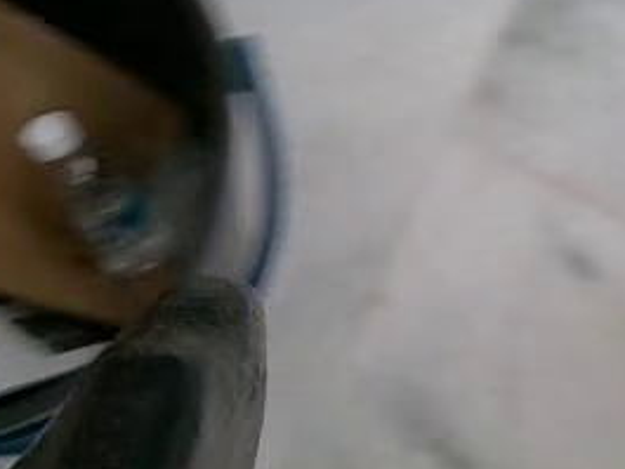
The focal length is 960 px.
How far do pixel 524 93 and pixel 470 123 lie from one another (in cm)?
4.8

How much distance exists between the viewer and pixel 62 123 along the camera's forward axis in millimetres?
606

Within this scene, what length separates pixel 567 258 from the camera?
70.1cm

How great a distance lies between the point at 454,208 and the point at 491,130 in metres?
0.067

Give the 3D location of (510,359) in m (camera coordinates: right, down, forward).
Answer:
(0.142, 0.090, 0.690)

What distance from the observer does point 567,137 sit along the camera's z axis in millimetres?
718

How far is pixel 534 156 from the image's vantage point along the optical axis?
0.717 metres

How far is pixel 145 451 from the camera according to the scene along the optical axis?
0.064 metres

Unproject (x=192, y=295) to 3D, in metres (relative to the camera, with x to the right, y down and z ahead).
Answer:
(-0.011, 0.005, 0.087)

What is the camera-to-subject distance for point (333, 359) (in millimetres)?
700

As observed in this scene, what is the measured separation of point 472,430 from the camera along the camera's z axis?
68.3cm

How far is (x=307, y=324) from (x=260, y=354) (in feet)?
2.000

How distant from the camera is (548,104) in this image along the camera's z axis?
0.724 m

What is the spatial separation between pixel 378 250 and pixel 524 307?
114 millimetres

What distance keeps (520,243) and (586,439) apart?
0.147 m

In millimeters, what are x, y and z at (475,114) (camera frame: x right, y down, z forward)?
(123, -91, 725)

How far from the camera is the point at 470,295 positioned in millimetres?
700
